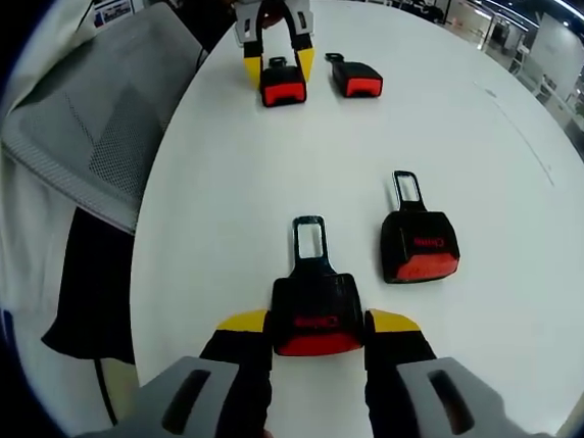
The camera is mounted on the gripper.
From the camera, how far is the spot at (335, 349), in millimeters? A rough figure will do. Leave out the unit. 100
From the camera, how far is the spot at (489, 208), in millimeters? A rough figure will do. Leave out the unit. 152
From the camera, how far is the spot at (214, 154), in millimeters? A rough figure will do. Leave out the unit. 200
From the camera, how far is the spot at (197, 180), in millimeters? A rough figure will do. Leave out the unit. 186
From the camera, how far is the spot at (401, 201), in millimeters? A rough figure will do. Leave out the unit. 151
